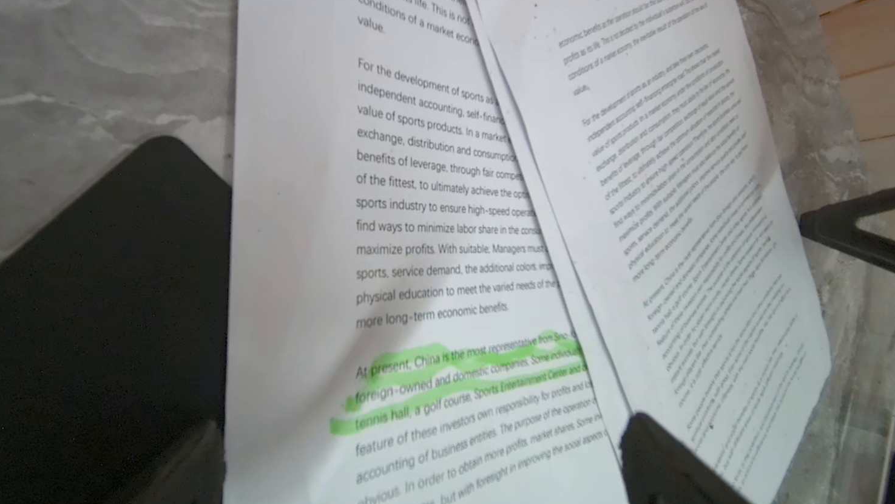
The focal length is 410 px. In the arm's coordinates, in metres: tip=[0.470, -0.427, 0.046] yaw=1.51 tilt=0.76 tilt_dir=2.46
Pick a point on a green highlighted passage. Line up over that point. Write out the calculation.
Green highlighted passage: pixel (449, 379)
Where the gripper would land: (368, 406)
Error right in the picture ≈ 0.029 m
Error up in the picture ≈ 0.003 m
Picture right, in the arm's axes = (cos(yaw), sin(yaw)) = (cos(1.51), sin(1.51)) = (0.061, 0.998)
Picture up, in the arm's axes = (-sin(yaw), cos(yaw)) = (-0.998, 0.061)
Move = error right · picture right + error up · picture up = 0.029 · (0.061, 0.998) + 0.003 · (-0.998, 0.061) = (-0.001, 0.029) m
Target = tip + move = (0.470, -0.427) + (-0.001, 0.029) = (0.469, -0.398) m
Distance to move = √((-0.001)² + 0.029²) = 0.029 m
Lined up before the move (within 0.02 m)? 0.029 ≥ 0.02, so no
